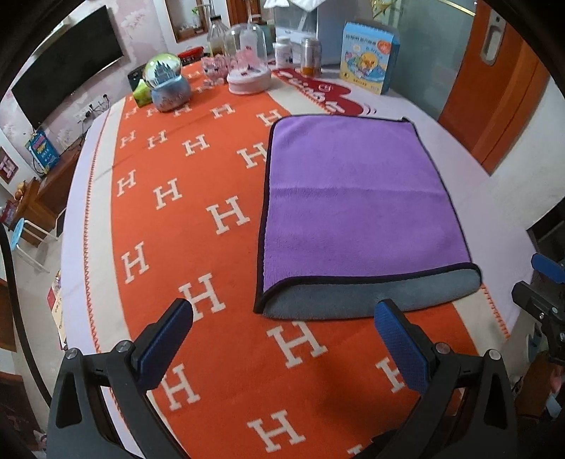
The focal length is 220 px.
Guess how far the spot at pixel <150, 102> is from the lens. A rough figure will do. 0.46 metres
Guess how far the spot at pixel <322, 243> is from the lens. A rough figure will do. 0.25 metres
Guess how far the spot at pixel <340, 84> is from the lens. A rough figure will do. 0.43 metres
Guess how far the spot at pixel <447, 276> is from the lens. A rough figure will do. 0.21 metres
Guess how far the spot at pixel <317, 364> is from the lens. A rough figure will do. 0.19 metres
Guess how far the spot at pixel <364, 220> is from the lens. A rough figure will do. 0.26 metres
